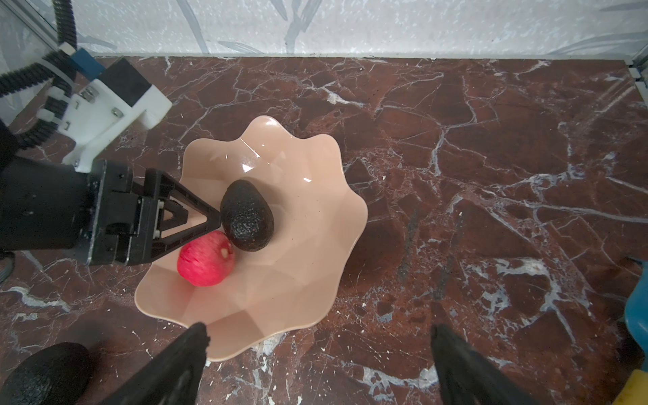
(1) does the gripper's pointing line pass within 5 centimetres of the bowl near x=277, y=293
Yes or no?
Solution: no
(2) What forward distance along the gripper's pointing direction separates the fingertips from the bowl? Use a full sentence.
Solution: Along the tool axis, the bowl sits beyond the tool tip by 11.9 centimetres.
